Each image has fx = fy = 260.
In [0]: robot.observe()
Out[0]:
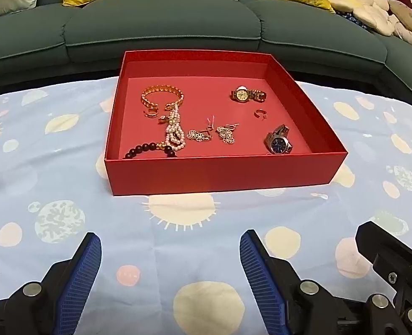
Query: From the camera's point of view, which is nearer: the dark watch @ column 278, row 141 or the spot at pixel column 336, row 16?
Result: The dark watch @ column 278, row 141.
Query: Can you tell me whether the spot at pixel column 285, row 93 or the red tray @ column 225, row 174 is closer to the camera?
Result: The red tray @ column 225, row 174.
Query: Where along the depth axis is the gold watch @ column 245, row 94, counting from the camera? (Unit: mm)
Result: 368 millimetres.
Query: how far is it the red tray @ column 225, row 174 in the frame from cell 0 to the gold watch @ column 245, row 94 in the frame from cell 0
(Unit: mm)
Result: 178 millimetres.
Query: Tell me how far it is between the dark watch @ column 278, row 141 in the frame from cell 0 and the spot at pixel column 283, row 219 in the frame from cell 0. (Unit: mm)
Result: 98 millimetres.
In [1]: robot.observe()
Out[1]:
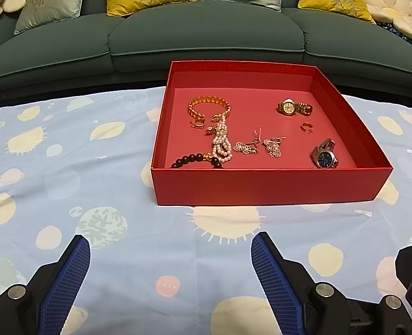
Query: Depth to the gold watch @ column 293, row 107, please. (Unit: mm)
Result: 355 millimetres.
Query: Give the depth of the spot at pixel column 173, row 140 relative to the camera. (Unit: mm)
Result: 313 millimetres.
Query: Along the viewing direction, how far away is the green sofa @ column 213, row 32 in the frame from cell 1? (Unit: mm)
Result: 803 millimetres.
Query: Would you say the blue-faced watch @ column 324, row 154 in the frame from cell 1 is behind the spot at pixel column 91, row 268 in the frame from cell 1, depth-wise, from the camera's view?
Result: Yes.
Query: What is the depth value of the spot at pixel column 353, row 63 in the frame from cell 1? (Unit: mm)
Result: 826 millimetres.
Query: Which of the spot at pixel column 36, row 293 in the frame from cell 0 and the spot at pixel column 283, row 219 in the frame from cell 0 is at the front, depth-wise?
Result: The spot at pixel column 36, row 293 in the frame from cell 0.
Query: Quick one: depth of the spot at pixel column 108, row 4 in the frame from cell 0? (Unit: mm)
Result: 812 millimetres.
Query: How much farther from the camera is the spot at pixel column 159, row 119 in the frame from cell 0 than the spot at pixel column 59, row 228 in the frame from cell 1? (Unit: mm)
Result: 92 millimetres.
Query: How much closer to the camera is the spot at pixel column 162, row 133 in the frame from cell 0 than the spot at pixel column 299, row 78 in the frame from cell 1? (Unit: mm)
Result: 91 millimetres.
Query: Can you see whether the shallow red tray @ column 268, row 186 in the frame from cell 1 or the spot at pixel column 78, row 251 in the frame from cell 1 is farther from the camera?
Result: The shallow red tray @ column 268, row 186 in the frame from cell 1.
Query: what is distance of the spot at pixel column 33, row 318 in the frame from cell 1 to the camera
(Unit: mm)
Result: 54 millimetres.
